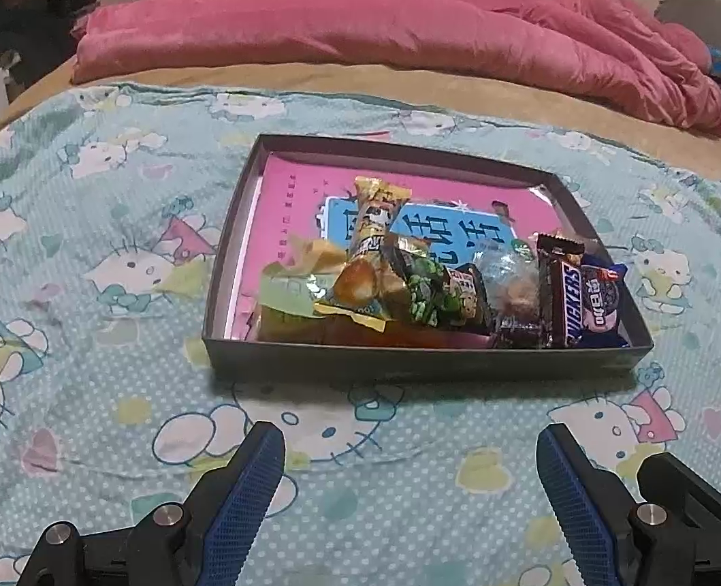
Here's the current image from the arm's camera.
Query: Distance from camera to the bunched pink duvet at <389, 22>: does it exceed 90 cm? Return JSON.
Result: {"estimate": false}
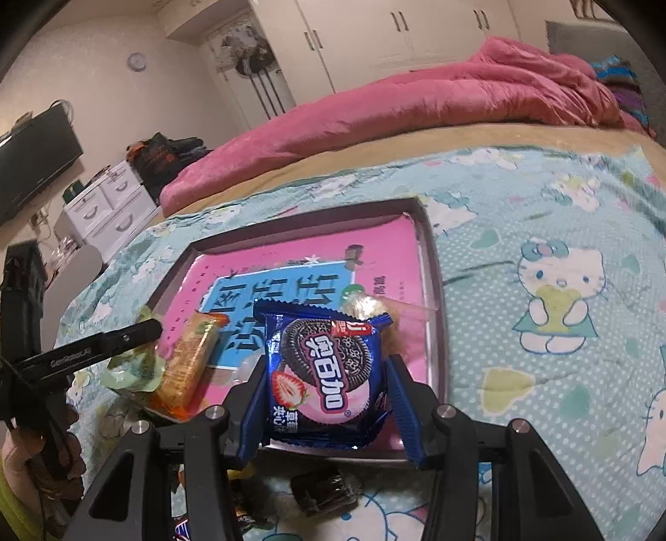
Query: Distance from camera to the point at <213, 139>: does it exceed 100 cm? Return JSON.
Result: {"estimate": true}
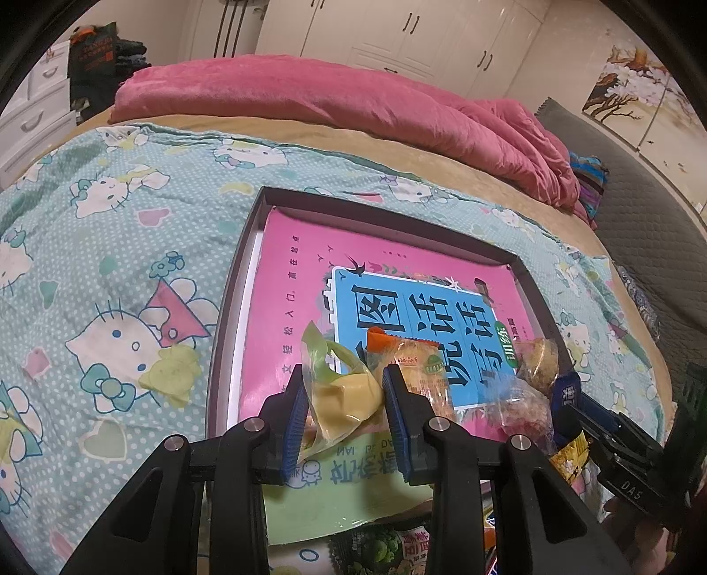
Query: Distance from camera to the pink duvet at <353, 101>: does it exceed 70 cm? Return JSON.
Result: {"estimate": false}
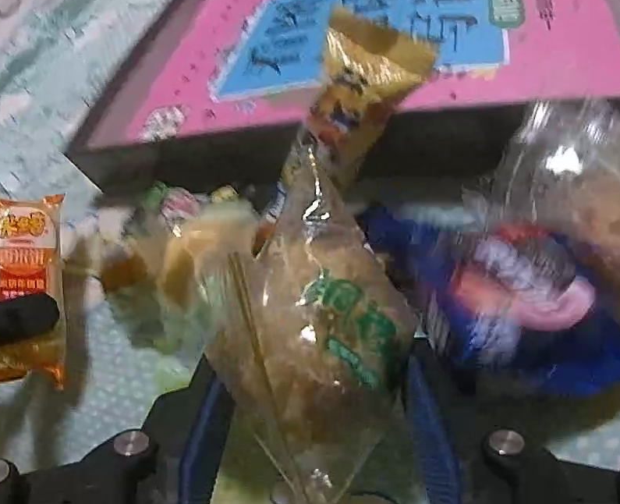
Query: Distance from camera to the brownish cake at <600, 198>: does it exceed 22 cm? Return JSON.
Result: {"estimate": false}
